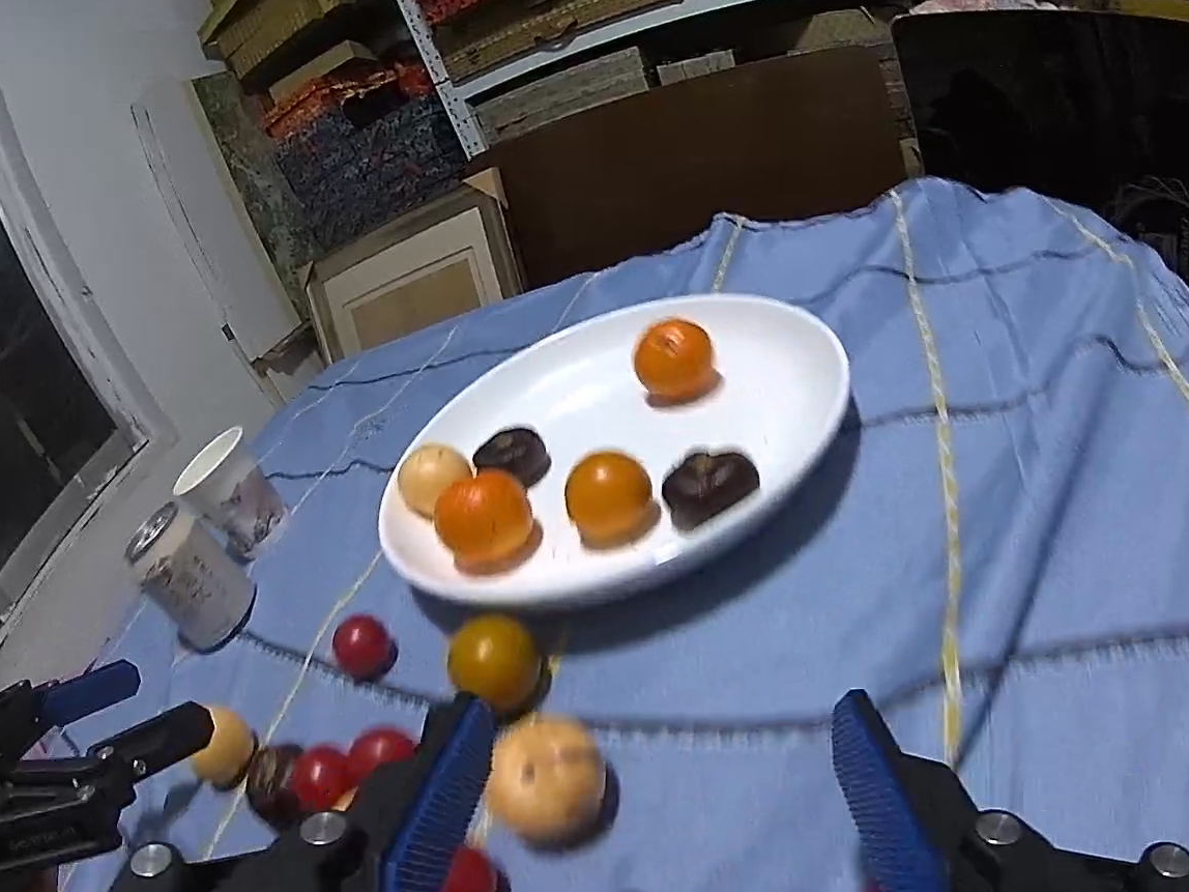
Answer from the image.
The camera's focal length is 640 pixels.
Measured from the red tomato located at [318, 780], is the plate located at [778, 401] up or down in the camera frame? up
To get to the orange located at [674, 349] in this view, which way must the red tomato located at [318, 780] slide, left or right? right
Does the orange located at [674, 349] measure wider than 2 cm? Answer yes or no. Yes.
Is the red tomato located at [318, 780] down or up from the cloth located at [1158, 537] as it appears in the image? down
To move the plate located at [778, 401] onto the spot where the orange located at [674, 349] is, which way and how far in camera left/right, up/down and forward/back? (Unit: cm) 5.4 to the left; 3.2 up; 1.6 forward
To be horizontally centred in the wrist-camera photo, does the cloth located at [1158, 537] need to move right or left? left
